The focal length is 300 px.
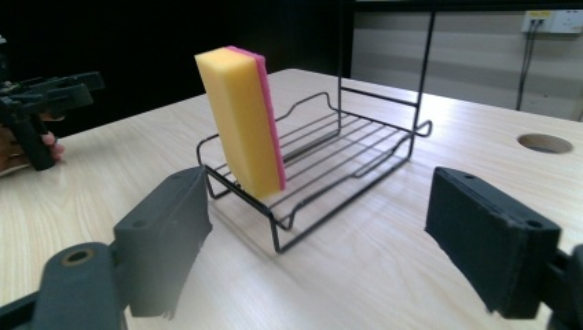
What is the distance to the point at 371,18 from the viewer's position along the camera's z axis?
4.811 feet

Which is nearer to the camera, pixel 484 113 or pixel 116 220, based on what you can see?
pixel 116 220

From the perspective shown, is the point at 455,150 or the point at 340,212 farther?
the point at 455,150

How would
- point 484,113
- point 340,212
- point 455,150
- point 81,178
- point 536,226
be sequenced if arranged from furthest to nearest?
point 484,113, point 81,178, point 455,150, point 340,212, point 536,226

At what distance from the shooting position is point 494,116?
403mm

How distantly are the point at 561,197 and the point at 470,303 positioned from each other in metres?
0.15

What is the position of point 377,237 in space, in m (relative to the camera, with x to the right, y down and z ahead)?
(0.070, 0.058, 0.240)

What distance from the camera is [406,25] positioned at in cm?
136.8

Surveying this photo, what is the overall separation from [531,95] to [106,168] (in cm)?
143.8

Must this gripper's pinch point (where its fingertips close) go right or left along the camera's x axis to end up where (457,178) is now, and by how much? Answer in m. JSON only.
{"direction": "right", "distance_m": 0.040}

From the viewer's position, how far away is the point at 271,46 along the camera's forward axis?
1188 mm

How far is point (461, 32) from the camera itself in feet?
4.02

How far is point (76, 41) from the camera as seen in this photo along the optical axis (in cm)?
81.3

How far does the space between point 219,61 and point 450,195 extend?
16.5cm

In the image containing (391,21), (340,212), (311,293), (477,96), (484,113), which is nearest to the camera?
(311,293)

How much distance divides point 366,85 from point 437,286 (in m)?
0.43

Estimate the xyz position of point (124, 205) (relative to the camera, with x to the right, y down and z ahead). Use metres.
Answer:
(-0.174, 0.042, 0.312)

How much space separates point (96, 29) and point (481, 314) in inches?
41.03

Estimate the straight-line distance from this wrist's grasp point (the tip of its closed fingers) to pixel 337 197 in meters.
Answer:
0.18

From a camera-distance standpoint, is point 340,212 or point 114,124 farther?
point 114,124

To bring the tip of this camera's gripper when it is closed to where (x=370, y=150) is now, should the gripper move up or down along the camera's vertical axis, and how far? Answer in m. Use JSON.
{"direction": "up", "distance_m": 0.026}

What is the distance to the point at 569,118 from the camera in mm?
1107

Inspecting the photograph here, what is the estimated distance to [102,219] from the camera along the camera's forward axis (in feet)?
0.97

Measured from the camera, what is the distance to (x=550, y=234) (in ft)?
0.20

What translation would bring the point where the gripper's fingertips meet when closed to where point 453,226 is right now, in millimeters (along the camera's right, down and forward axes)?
(39, 10, -25)

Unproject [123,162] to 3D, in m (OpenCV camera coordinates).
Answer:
(-0.223, -0.003, 0.396)

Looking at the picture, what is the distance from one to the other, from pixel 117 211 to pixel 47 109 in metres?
0.15
